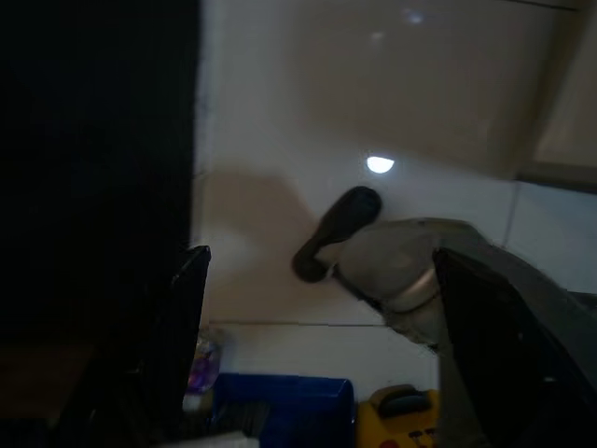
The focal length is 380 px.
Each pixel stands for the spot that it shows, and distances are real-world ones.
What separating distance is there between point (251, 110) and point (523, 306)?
56.7cm

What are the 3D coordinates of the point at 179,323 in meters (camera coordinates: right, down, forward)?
(-0.027, 0.023, 0.085)

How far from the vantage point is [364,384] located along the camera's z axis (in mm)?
754

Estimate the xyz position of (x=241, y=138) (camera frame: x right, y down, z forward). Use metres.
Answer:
(-0.096, -0.132, 0.608)

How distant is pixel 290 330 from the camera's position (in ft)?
2.31

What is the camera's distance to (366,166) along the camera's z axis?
63.7 cm

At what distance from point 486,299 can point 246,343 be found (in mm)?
662

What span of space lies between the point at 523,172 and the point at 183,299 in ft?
2.23

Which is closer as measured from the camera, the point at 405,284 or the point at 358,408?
the point at 405,284

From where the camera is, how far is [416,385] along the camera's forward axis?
0.77 metres

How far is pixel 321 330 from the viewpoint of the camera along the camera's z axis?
712mm

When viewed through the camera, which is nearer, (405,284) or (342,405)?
(405,284)

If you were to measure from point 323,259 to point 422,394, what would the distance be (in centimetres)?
36.9

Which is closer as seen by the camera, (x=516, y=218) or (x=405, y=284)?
(x=405, y=284)

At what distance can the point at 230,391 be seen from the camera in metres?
0.71

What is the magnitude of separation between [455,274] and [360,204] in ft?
1.73

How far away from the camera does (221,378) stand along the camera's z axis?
2.284ft

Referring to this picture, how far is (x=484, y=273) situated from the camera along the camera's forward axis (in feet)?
0.30

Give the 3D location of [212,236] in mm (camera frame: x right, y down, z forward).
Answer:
(-151, 25, 643)

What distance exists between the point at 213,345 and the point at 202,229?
0.21 meters

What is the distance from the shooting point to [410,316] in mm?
287
